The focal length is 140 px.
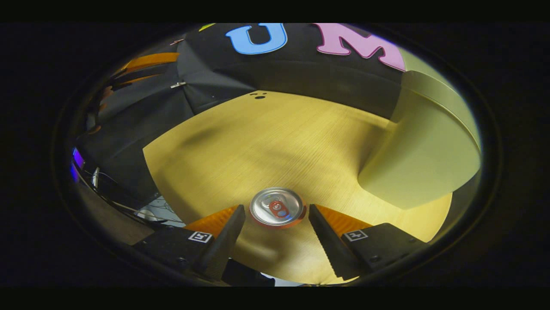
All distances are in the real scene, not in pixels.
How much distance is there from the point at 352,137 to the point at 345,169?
0.16 meters

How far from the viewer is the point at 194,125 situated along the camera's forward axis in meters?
0.50

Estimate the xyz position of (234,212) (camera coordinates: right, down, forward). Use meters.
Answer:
(-0.044, 0.065, 0.129)

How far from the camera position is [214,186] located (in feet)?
0.87

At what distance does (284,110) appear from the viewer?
53.2 cm

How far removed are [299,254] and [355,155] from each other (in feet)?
0.95

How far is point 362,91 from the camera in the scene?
39.4 cm

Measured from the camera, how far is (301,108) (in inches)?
21.01

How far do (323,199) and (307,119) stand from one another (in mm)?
329

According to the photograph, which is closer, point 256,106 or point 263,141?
point 263,141

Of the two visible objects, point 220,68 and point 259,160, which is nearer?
point 259,160

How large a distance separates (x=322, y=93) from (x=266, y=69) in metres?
0.32

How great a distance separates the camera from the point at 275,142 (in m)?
0.37

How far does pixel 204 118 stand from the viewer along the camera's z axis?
0.55m

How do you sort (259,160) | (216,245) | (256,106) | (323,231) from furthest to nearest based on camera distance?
(256,106)
(259,160)
(323,231)
(216,245)

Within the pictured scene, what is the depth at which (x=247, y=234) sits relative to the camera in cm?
18.5

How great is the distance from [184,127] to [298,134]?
19.80 inches

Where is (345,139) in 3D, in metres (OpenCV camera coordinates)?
(0.208, -0.063, 0.358)

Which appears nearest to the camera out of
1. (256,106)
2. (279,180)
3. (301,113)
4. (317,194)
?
(317,194)

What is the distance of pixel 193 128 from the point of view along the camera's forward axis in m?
0.48

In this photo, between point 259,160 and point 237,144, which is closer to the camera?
point 259,160

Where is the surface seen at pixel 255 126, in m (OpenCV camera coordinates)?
(-0.066, -0.122, 0.442)

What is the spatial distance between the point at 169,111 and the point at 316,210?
1.13 m
